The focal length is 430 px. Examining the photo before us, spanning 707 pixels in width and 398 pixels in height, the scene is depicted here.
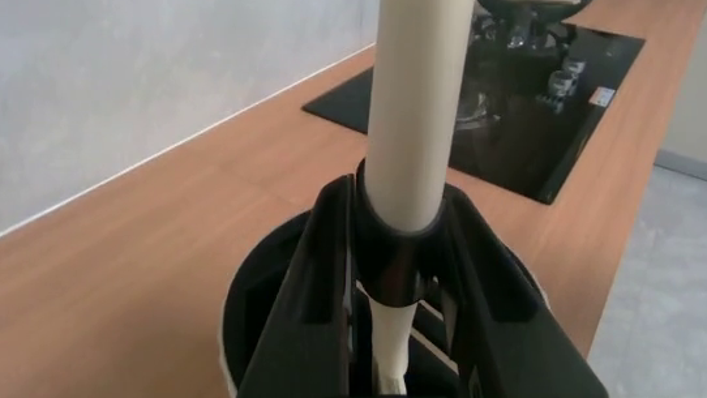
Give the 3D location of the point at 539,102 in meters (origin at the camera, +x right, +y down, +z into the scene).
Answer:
(0.280, -0.145, 0.638)

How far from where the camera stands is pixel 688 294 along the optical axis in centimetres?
121.3

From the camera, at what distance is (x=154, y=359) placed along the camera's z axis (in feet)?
1.225

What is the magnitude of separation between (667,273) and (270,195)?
130.4 centimetres

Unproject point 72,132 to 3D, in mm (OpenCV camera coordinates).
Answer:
(-344, -81, 528)

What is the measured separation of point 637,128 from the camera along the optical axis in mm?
585

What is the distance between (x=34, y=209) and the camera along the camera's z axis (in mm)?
521

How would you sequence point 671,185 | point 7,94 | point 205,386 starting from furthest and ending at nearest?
point 671,185 > point 7,94 > point 205,386

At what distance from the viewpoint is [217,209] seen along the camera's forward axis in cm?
52.9

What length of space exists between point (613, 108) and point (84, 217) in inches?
28.77

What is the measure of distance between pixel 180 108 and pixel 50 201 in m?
0.212

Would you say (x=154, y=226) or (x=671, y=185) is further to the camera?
(x=671, y=185)

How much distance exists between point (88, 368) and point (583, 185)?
541mm

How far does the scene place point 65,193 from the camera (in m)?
0.546

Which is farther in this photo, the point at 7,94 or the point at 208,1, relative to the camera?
the point at 208,1

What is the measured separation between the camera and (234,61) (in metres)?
0.674

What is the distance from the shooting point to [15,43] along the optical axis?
1.470ft
